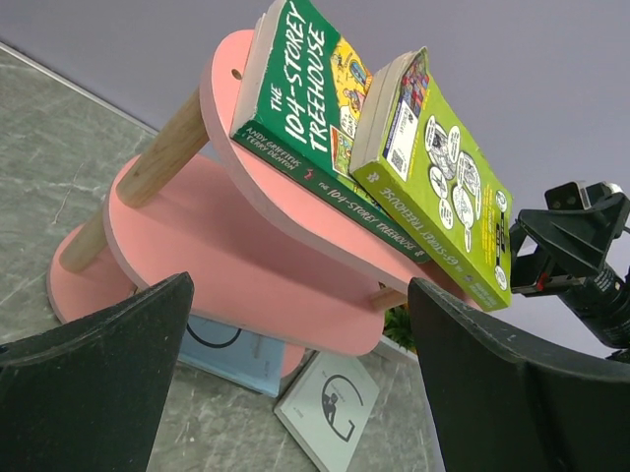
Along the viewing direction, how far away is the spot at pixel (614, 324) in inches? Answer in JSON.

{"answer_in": 15.0}

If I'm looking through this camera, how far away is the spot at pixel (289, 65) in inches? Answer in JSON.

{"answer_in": 9.8}

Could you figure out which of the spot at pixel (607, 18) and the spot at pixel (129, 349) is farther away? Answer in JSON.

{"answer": "spot at pixel (607, 18)"}

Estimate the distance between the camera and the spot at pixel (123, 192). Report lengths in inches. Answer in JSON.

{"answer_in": 13.2}

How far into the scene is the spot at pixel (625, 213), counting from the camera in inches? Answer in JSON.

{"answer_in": 13.8}

